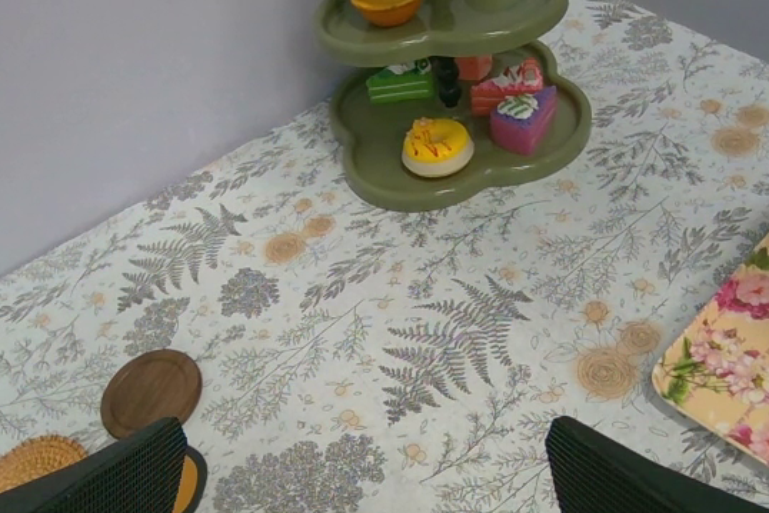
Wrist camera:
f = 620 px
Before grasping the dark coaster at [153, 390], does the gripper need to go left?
yes
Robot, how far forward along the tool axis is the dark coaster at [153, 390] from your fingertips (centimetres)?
around 22.3 centimetres
